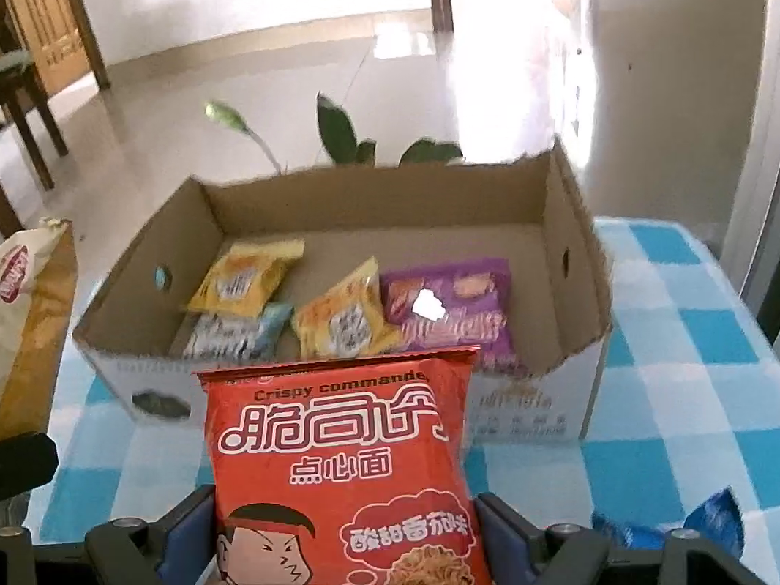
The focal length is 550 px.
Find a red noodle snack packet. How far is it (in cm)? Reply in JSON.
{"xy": [345, 493], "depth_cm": 12.8}
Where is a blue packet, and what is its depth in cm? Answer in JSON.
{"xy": [704, 515], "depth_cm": 20.0}
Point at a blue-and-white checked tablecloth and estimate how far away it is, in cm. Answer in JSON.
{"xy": [696, 398], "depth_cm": 29.5}
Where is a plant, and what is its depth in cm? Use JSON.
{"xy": [345, 135], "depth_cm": 69.9}
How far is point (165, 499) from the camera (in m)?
0.302
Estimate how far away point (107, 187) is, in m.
1.387
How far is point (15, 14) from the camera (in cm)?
234.2
